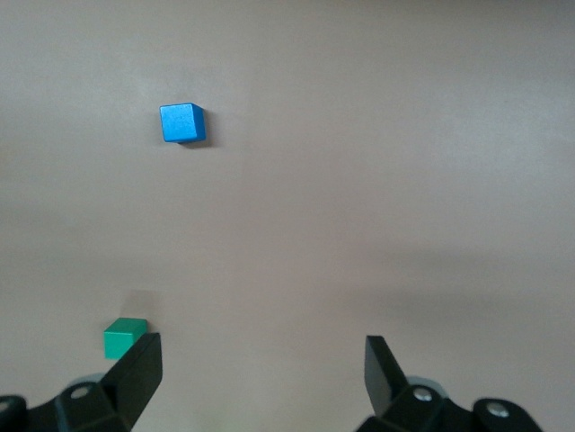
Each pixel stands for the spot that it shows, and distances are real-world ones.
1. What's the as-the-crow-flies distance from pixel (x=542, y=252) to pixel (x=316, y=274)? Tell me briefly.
Looks like 36.5 cm.
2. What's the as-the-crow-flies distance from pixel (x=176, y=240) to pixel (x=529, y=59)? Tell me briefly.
Looks like 60.4 cm.
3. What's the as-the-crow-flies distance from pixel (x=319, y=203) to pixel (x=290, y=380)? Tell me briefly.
Looks like 31.6 cm.
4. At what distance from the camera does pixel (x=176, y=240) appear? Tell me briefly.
Somewhere near 56.9 cm.
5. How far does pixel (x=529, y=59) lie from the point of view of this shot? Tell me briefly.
It's about 50.4 cm away.
